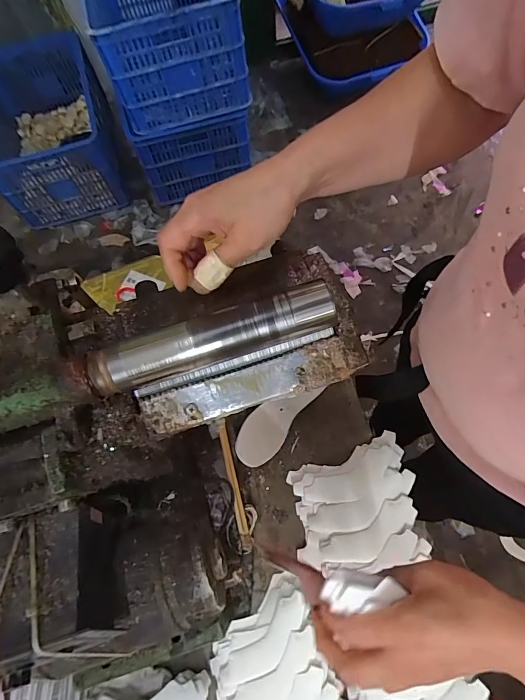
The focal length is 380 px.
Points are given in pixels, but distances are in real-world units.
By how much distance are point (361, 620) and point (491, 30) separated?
38.1cm

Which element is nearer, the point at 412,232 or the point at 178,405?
the point at 178,405

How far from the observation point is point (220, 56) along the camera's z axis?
1.107 meters

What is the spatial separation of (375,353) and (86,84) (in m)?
1.441

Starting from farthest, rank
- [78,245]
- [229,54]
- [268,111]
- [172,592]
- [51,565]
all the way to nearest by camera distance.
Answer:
[268,111] > [78,245] > [229,54] > [172,592] > [51,565]

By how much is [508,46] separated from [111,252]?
1477 mm

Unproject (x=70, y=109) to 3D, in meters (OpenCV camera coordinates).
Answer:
(-0.791, -0.991, 1.608)

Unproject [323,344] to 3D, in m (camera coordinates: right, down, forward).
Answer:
(0.050, -0.004, 0.305)

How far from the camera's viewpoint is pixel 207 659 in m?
0.420

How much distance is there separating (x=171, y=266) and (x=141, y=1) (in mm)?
1655

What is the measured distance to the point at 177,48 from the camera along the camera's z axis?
3.463 ft

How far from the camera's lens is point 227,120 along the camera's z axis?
1.275m

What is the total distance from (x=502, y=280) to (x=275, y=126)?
5.591 ft

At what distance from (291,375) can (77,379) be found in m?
0.154

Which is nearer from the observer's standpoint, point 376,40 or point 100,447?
point 100,447

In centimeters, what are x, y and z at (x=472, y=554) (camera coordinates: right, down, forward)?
(57.9, 56.4, 103.4)

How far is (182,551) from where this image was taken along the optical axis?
12.44 inches

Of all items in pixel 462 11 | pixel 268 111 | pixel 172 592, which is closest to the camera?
pixel 462 11

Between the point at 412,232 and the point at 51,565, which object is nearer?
the point at 51,565

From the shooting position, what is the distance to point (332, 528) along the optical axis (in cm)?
44.5

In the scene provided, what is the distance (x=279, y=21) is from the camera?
207.0 cm

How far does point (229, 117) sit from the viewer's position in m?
1.271

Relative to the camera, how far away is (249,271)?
1.083 feet
